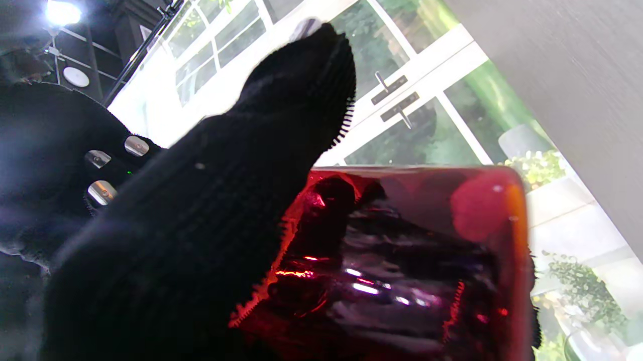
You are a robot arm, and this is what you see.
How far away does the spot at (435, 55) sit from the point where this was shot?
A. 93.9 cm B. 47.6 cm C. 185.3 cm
B
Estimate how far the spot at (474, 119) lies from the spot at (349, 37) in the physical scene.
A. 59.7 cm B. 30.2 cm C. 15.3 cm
B
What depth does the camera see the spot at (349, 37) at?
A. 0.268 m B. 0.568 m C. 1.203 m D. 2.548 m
B
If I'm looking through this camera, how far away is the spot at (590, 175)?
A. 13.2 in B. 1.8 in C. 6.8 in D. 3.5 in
A
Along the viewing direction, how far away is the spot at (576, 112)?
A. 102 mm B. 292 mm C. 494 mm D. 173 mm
B
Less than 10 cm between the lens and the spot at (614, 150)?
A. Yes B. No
B
